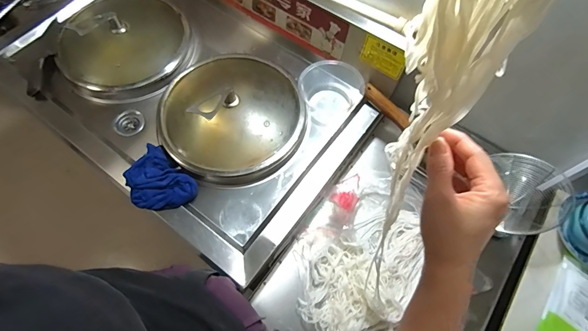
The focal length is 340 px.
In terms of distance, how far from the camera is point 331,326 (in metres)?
0.632

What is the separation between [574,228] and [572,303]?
152mm

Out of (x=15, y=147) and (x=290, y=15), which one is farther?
(x=15, y=147)

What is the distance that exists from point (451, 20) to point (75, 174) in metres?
1.657

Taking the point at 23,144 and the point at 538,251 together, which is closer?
the point at 538,251

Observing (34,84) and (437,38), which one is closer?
(437,38)

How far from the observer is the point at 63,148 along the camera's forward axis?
1.471m

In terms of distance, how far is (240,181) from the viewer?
695 mm

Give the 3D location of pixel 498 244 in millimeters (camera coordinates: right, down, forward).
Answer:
(438, 169, 728)

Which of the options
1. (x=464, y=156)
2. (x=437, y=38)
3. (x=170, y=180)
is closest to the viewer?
(x=437, y=38)

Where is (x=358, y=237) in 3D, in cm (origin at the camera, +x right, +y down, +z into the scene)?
(13.8, 15.5, 72.5)

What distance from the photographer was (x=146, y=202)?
651mm

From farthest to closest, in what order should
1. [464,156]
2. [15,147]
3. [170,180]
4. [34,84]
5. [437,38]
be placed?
[15,147] → [34,84] → [170,180] → [464,156] → [437,38]

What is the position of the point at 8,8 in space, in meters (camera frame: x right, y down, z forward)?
(-0.813, -0.446, 0.941)

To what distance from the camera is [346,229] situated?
2.265 ft

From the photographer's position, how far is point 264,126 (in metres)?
0.710

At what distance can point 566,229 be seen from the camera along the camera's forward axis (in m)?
0.701

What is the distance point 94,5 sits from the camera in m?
0.880

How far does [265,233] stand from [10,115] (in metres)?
1.507

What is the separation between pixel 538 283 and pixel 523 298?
43mm

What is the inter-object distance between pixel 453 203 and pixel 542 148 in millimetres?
665

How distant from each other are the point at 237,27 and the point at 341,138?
61.1 cm

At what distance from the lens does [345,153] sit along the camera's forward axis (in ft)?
2.399
